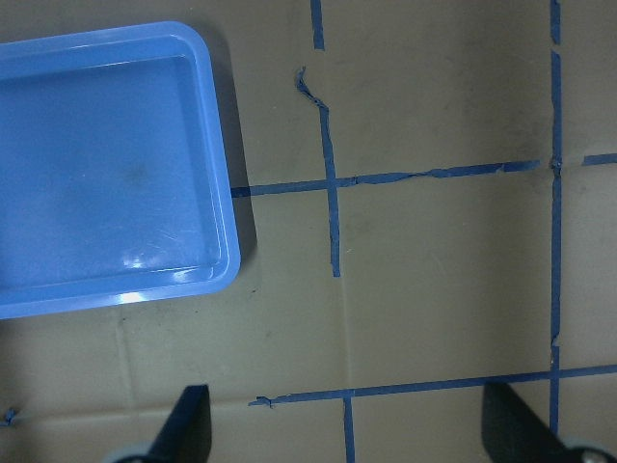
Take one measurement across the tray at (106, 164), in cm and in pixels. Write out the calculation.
Real size ~ 26.4 cm
Edges: (87, 32), (122, 304)
Apparent size = sqrt((122 - 87)**2 + (304 - 32)**2) = 274 px
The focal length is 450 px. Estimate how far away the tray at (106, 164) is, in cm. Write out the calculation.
Depth = focal length * real size / apparent size = 450 * 26.4 / 274 = 43.4 cm
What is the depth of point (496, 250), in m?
0.48
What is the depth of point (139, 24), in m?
0.44
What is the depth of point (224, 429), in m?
0.52
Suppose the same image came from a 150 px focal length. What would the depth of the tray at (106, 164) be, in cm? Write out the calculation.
Depth = focal length * real size / apparent size = 150 * 26.4 / 274 = 14.5 cm
